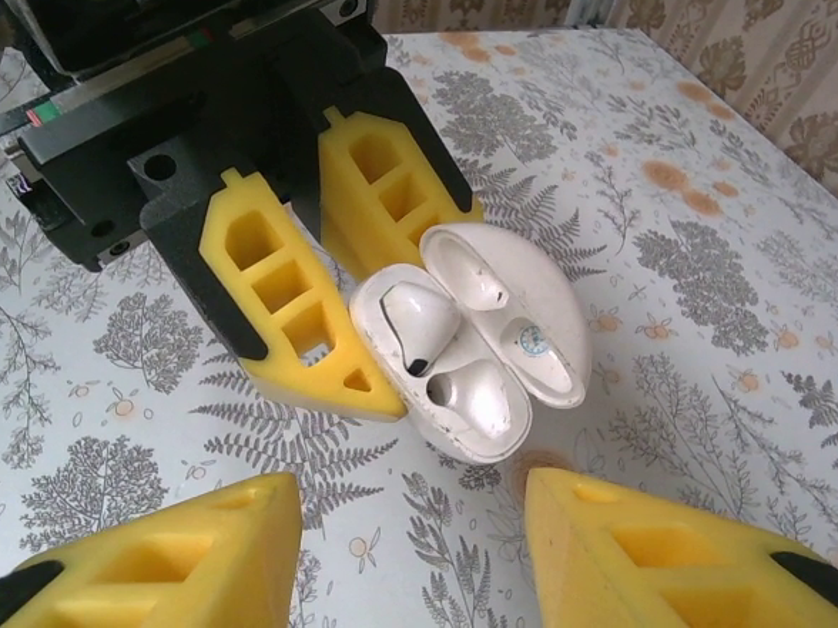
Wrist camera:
Query: Seen from the camera, does the floral cloth at (100, 407) have to move closer or farther to get over to the charging case at (519, 349)?
Result: closer
Query: As seen in the frame, on which horizontal side of the charging case at (519, 349) are the fingertips?
Result: left
Query: Which way along the image's horizontal axis does the charging case at (519, 349) need to go to meet the floral cloth at (100, 407)? Reply with left or right.
Result: left
Query: The earbud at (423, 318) is the target. Does the floral cloth at (100, 407) need to go farther from the camera or closer to it to reach it? Answer with one word.
Result: closer
